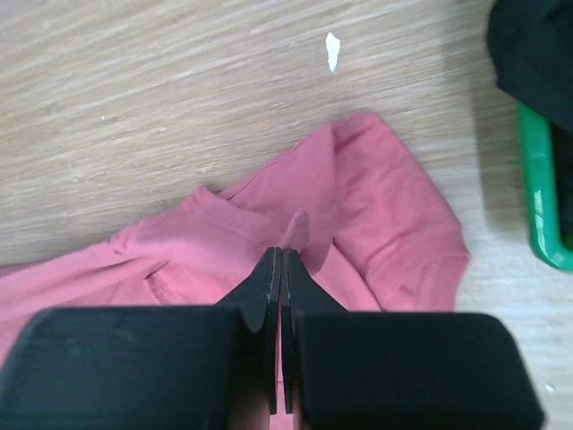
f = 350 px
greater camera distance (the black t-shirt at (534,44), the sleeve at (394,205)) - the sleeve
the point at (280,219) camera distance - 286 millimeters
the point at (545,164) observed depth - 181 millimeters
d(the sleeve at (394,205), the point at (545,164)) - 101 millimeters
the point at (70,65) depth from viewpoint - 365 millimeters
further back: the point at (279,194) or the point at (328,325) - the point at (279,194)
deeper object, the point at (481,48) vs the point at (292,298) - the point at (481,48)
